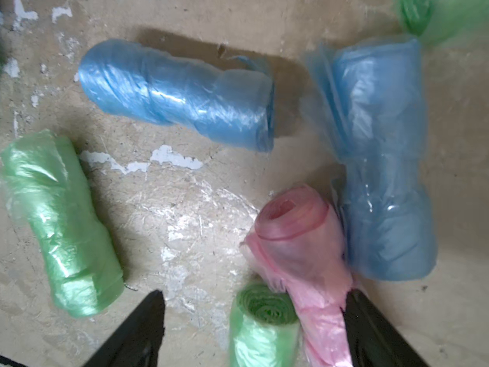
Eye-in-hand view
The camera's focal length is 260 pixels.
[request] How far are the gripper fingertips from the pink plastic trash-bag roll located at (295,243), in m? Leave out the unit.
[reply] 0.032
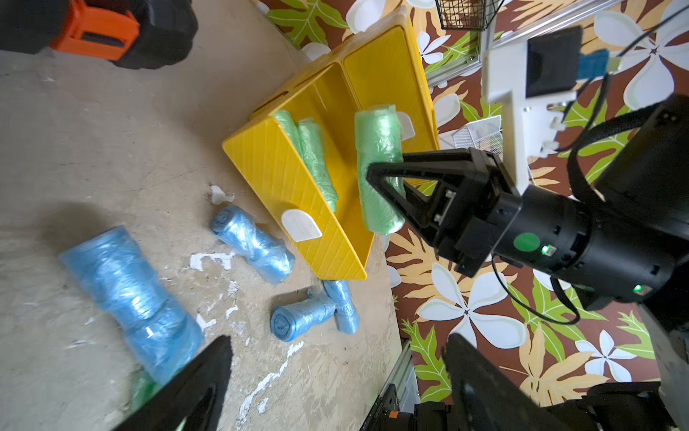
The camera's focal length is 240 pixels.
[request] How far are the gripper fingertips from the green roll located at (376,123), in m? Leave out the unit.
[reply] 0.155
